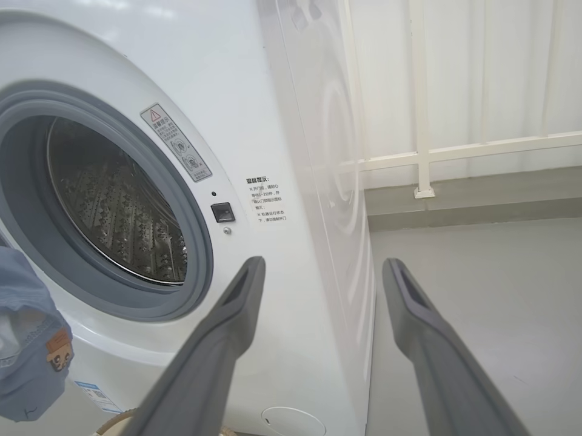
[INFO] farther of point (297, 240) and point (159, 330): point (159, 330)
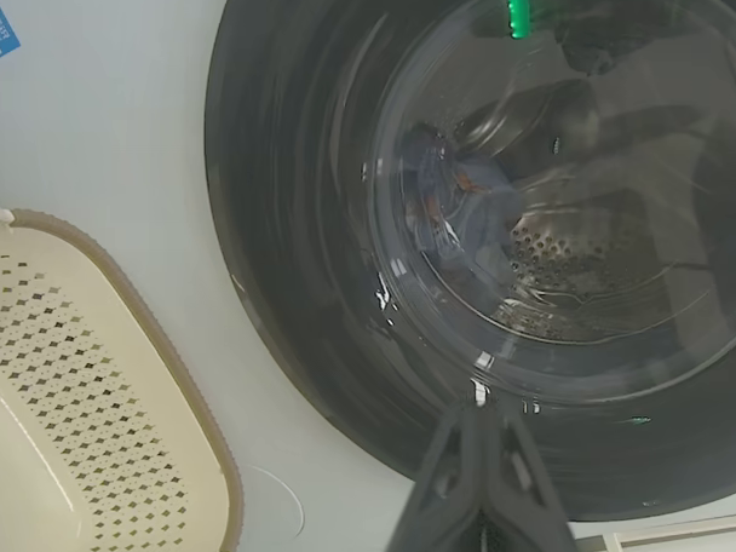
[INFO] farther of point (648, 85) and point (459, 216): point (459, 216)
